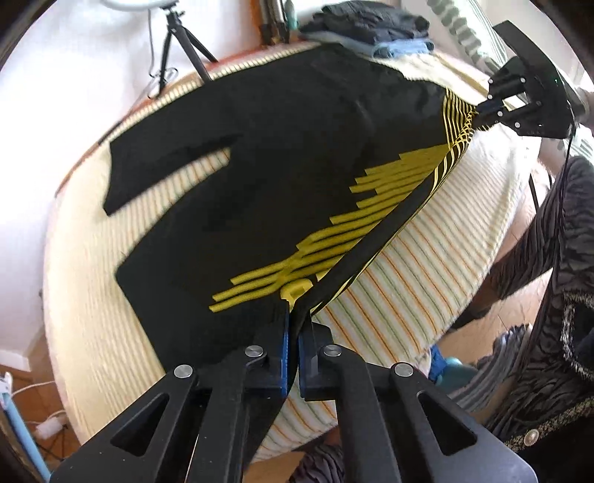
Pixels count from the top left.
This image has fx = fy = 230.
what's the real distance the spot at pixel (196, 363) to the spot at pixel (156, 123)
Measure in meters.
0.331 meters.
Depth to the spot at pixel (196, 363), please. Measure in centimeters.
13.2 centimeters.
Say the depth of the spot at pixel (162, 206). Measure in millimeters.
196 millimeters.
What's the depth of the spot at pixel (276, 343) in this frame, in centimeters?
8.5 centimeters.
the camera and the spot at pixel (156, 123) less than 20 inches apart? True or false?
True.
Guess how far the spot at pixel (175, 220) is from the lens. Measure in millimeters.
175 millimeters.
